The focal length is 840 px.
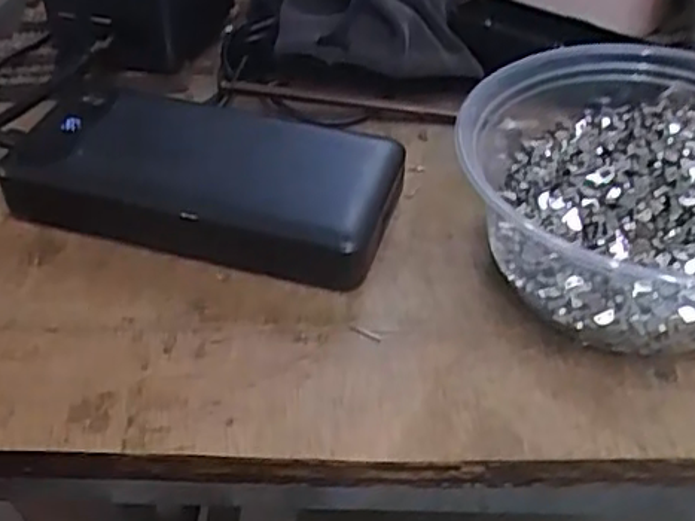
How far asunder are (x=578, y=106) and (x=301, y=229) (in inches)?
4.88

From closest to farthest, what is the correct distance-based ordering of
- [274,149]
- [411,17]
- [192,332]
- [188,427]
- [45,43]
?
[188,427] < [192,332] < [274,149] < [411,17] < [45,43]

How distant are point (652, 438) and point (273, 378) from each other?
12.3 centimetres

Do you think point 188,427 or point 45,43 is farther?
point 45,43

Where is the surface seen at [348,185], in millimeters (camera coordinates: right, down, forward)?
(1, -29, 326)

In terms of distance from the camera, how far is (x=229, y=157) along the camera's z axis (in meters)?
0.34

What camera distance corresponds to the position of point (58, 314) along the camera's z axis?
0.31 metres

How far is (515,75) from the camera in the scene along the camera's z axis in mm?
322

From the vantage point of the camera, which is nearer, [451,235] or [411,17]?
[451,235]

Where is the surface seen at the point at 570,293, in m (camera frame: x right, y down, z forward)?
(0.075, 0.011, 0.285)

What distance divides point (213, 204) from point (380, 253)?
68 millimetres

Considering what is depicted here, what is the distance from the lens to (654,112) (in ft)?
1.09

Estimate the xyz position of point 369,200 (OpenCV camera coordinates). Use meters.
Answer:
(0.009, -0.024, 0.330)

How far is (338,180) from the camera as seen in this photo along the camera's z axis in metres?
0.32

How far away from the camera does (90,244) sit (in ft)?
1.10

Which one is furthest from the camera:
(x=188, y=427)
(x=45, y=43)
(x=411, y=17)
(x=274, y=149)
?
(x=45, y=43)

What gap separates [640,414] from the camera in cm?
27.4

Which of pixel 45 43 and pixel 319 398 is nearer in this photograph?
pixel 319 398

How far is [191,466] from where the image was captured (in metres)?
0.26

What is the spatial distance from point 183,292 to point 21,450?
8.2 centimetres

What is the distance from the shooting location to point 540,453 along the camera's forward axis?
0.859ft

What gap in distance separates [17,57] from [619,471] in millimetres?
346

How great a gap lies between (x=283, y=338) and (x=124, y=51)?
0.18 m
